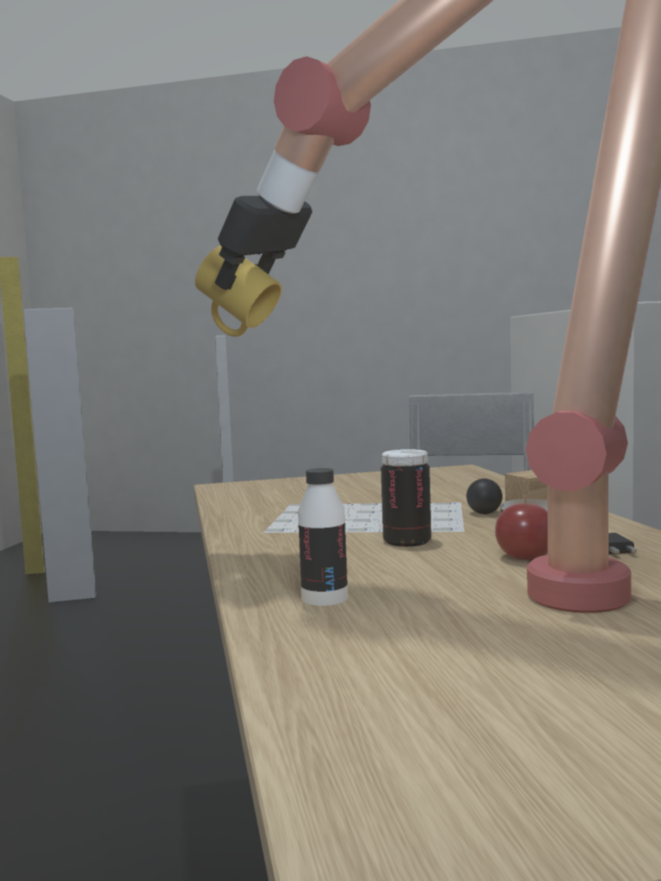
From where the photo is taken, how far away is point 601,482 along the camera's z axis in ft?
2.505

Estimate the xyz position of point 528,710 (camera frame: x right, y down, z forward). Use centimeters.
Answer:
(14.4, 19.7, 56.2)

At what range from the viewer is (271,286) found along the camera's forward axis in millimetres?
1022

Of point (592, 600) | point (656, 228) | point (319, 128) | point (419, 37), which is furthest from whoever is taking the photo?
point (656, 228)

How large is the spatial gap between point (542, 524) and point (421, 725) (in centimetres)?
43.5

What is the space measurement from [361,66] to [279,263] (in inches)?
134.01

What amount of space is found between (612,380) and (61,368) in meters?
2.805

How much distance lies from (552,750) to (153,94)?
440.2cm

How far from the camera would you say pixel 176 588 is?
3403 millimetres

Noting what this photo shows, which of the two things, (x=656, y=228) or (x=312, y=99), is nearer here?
(x=312, y=99)

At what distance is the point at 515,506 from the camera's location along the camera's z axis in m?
0.948

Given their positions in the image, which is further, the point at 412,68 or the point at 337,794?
the point at 412,68

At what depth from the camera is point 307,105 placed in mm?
855

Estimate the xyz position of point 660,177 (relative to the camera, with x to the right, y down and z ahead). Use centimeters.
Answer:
(30.5, -24.3, 71.0)

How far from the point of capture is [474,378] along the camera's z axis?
4.027 meters

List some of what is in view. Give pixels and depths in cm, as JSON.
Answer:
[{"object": "mug", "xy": [238, 292], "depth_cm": 97.3}, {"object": "jar", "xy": [405, 497], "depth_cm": 102.3}]

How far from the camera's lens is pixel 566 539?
0.773 metres

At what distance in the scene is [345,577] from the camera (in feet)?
2.700
